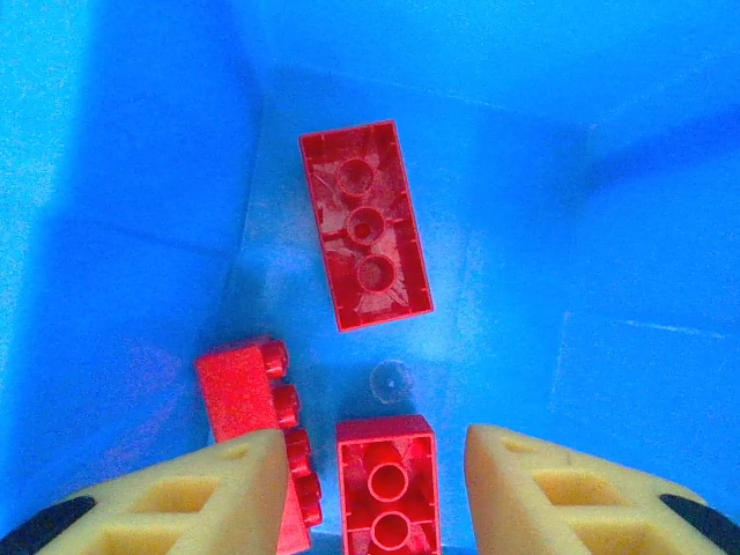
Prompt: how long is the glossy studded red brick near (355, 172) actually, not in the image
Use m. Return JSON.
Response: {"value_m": 0.062}

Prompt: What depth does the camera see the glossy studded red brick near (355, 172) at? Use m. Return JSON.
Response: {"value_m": 0.148}

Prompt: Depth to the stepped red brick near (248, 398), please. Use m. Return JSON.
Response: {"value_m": 0.131}

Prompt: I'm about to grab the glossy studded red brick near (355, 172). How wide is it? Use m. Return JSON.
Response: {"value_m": 0.031}

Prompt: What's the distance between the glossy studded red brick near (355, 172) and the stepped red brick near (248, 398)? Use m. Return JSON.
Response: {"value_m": 0.078}

